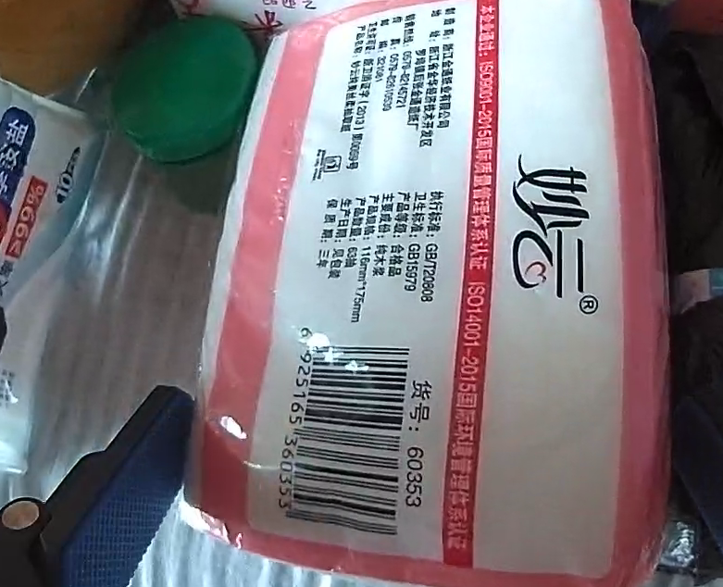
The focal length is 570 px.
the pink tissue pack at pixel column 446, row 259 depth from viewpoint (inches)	3.6
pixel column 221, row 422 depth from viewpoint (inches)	4.0
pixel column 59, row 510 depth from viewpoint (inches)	2.9
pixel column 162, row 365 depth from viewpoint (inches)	6.0
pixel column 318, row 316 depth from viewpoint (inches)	3.9
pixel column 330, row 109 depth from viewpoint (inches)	4.3
